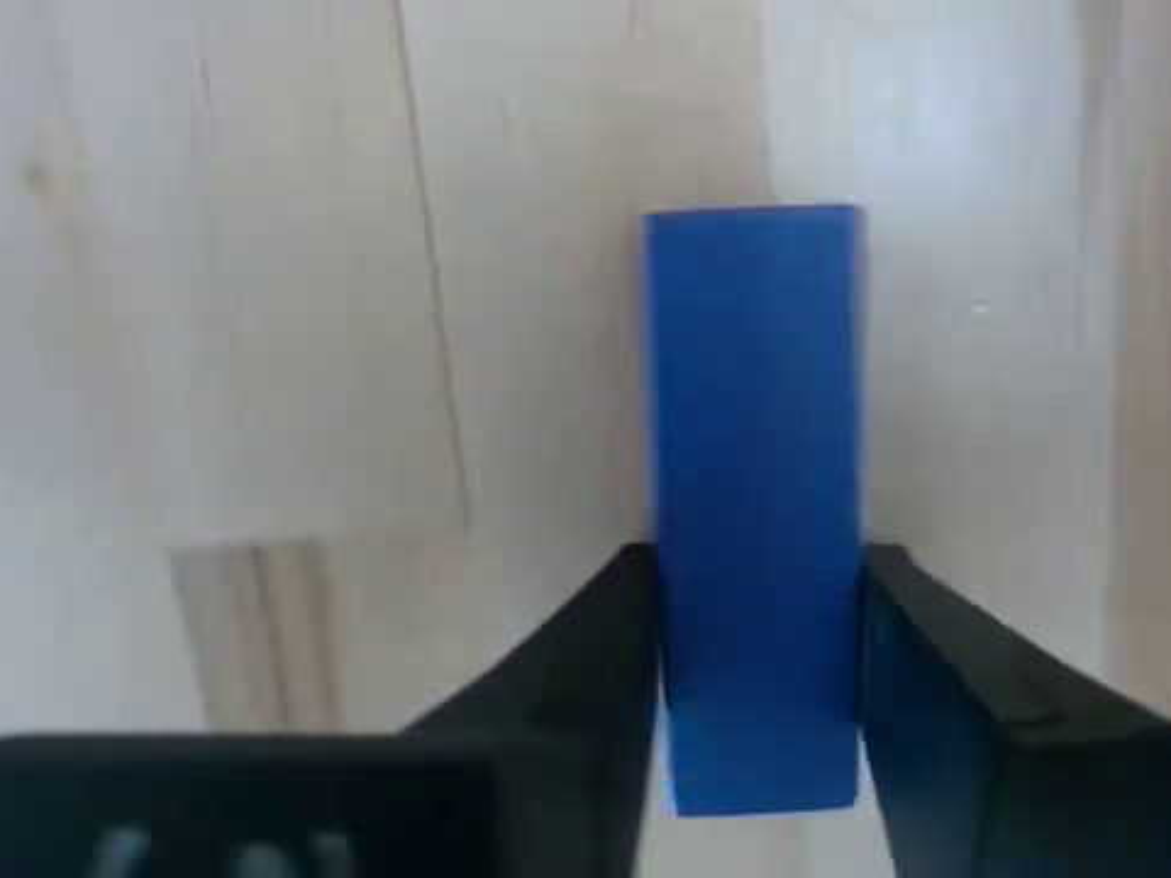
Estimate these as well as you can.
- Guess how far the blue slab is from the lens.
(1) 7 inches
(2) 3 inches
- (2)
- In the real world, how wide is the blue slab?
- 1 inch.
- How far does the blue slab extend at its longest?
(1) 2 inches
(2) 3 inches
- (2)
